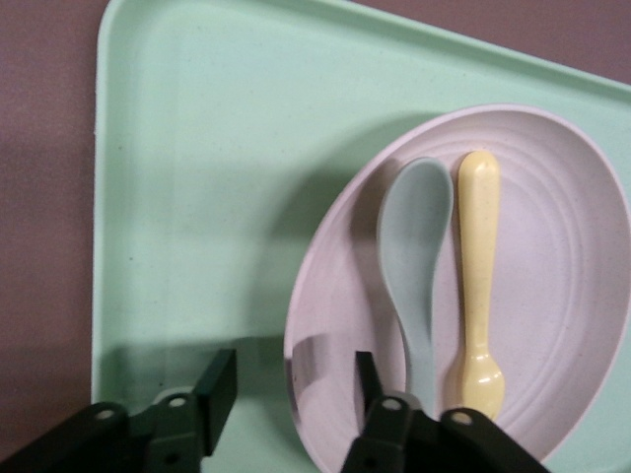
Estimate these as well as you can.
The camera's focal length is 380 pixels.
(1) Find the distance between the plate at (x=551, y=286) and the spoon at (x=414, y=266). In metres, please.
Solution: About 0.100 metres, straight-line.
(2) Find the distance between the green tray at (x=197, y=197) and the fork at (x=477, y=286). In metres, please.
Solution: About 0.134 metres, straight-line.
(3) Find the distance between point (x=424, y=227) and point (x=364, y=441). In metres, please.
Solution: About 0.092 metres, straight-line.
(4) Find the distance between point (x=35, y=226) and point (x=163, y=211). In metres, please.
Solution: About 0.042 metres, straight-line.
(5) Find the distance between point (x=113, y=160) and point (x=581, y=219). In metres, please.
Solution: About 0.220 metres, straight-line.
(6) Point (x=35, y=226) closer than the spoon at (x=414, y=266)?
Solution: Yes
